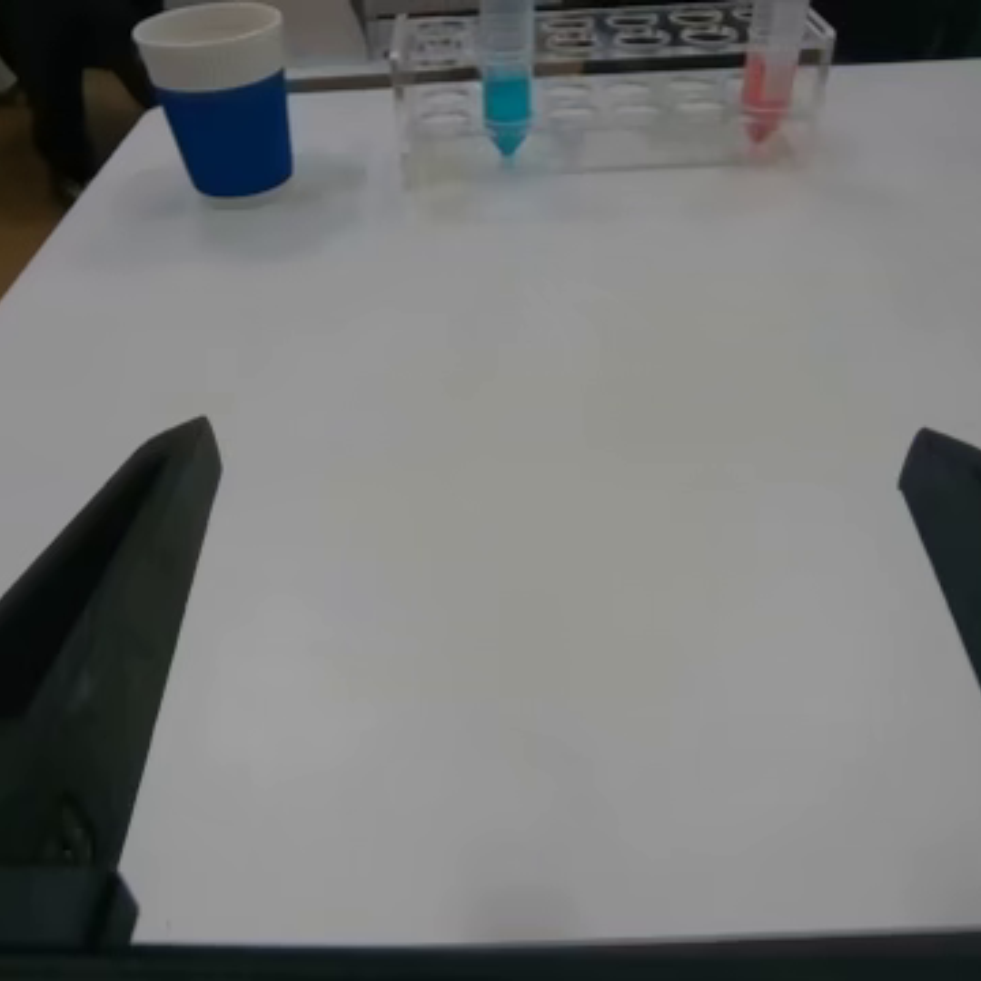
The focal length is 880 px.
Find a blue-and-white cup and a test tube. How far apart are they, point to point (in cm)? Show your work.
Blue-and-white cup: at (235, 104), depth ≈ 45.8 cm
Test tube: at (508, 96), depth ≈ 48.5 cm
Gap in the image plane ≈ 14.4 cm
Depth gap = 48.5 − 45.8 = 2.7 cm
Distance = √(gap in the image plane² + depth gap²) = √(14.4² + 2.7²) = 14.7 cm
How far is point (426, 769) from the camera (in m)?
0.241
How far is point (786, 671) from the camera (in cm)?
25.9
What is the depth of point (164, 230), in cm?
48.6
